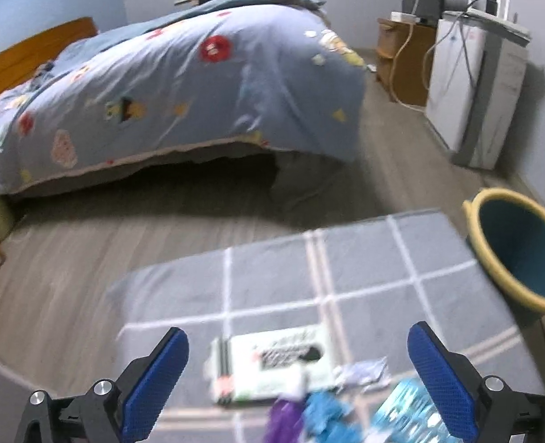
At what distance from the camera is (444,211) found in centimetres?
72.5

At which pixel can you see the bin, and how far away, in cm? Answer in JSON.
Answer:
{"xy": [526, 252], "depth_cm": 38.8}

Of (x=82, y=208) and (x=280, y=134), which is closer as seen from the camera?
(x=280, y=134)

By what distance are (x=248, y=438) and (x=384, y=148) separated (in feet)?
3.439

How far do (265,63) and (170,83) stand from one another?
0.825 feet

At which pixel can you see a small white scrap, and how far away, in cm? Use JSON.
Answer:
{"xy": [364, 372], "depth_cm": 24.3}

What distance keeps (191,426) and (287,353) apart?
0.138 meters

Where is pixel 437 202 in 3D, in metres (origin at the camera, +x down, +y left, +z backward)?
(-0.072, -0.517, -0.754)

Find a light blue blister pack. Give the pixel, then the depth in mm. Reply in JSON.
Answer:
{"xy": [415, 425], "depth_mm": 188}

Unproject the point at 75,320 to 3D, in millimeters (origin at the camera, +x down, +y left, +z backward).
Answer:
(252, 565, -587)

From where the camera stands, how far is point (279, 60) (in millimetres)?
546

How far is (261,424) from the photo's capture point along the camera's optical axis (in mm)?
224

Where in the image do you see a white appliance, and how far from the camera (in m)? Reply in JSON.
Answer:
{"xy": [473, 87], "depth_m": 0.673}

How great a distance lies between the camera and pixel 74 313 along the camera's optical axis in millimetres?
604

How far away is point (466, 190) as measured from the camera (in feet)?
2.600

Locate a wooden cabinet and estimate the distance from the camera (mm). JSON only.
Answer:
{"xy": [406, 60], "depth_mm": 1185}

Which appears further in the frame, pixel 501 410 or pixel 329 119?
pixel 329 119

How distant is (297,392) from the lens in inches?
8.91

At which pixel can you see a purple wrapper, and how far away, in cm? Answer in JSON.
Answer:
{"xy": [279, 441], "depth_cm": 18.9}

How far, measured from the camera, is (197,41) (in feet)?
1.826

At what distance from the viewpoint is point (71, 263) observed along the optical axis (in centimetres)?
74.1

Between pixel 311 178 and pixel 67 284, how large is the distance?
2.742 feet

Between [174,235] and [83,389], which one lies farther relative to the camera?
[174,235]
